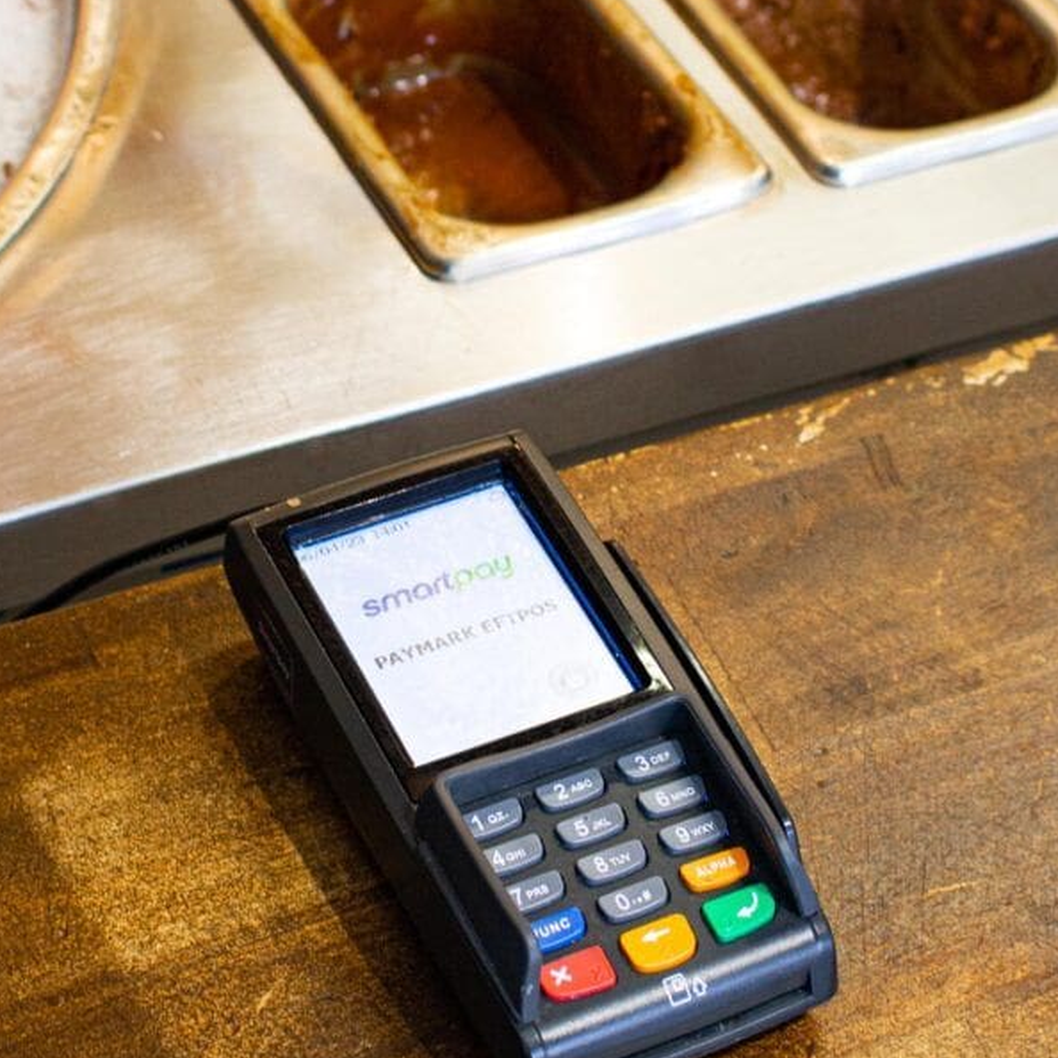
point 410,973 distance from lens: 0.571 m
the black plastic casing depth: 0.564 m
the card payment terminal screen range from camera: 0.588 m
foreground pick, point 839,209 vs the payment terminal: the payment terminal
sensor-to-terminal keypad distance: 0.555 m
point 177,994 distance to camera: 0.571 m
